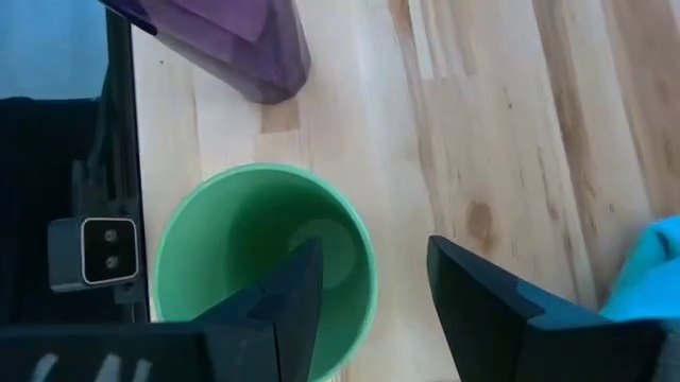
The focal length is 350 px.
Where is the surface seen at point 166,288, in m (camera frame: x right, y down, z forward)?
(-0.070, 0.037, 0.133)

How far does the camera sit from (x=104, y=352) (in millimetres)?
35

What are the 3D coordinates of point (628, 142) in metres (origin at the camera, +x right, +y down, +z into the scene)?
(0.189, -0.033, 0.229)

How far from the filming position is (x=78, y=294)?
0.275 m

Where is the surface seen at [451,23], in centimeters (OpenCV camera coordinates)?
(7.7, -12.5, 25.4)

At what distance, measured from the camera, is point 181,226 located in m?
0.135

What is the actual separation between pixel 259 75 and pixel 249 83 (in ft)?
0.038

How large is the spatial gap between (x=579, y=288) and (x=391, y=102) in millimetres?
178

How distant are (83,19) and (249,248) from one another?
0.877ft

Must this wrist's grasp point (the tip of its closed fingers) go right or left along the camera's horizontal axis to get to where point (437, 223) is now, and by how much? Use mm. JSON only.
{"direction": "right", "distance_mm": 52}

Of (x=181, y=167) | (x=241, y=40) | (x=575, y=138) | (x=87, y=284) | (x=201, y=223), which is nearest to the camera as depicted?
(x=201, y=223)

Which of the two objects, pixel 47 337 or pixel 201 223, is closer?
pixel 47 337

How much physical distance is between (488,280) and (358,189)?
6.94 inches

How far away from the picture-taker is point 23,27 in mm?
301

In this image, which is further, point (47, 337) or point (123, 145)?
point (123, 145)

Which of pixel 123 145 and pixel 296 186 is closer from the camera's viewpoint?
pixel 296 186

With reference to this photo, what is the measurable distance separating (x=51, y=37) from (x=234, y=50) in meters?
0.241

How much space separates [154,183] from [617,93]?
1.125 feet

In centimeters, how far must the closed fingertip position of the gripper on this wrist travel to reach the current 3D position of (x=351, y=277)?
13.6

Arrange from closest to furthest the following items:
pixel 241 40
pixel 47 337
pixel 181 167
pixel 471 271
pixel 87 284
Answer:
pixel 47 337
pixel 471 271
pixel 241 40
pixel 87 284
pixel 181 167

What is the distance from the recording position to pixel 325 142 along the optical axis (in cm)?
25.5

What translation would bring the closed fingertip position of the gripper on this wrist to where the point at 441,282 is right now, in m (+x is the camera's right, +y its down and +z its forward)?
(0.015, 0.006, -0.015)

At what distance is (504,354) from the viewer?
2.56 inches

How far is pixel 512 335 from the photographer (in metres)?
0.062

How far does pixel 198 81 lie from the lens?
273mm

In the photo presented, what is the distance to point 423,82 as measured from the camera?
25.1cm

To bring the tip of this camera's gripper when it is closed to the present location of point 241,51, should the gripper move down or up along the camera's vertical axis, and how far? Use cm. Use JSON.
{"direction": "up", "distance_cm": 9.2}
